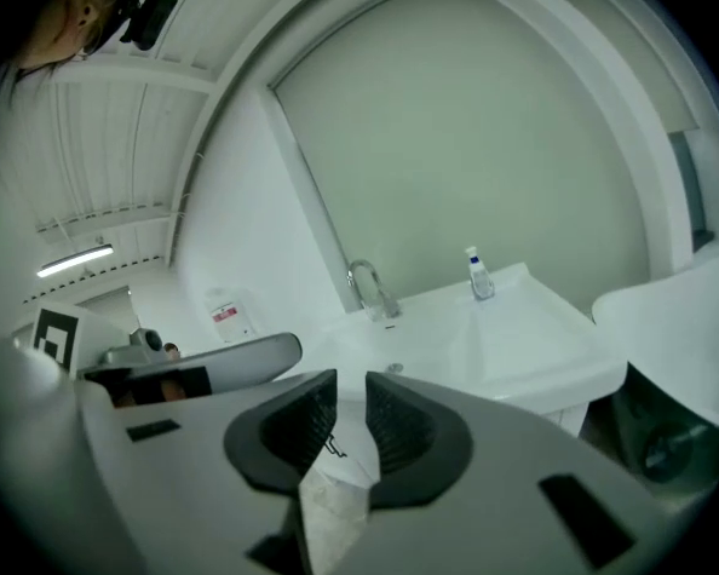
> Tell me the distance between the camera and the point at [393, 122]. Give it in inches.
24.6
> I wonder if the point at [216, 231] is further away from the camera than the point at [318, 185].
Yes
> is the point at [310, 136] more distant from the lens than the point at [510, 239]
Yes
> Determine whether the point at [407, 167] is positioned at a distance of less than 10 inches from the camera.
No
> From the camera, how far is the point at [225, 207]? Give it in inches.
43.7
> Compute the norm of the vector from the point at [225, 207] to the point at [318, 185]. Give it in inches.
31.7
